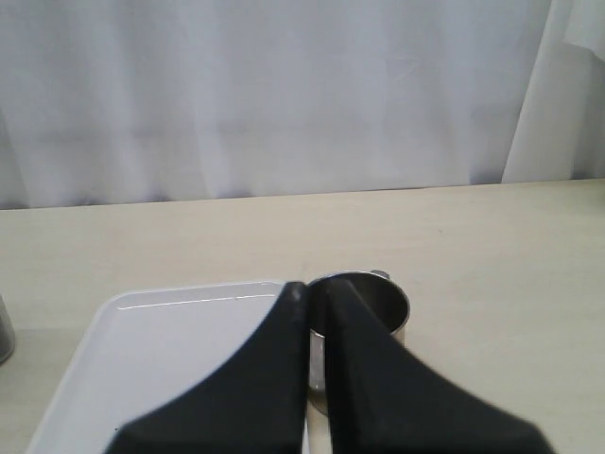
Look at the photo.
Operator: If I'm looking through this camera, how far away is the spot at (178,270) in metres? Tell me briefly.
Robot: The camera is 0.558 m from the spot at (178,270).
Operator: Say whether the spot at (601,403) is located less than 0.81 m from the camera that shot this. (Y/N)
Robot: Y
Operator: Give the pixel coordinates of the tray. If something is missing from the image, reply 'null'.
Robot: (181,351)
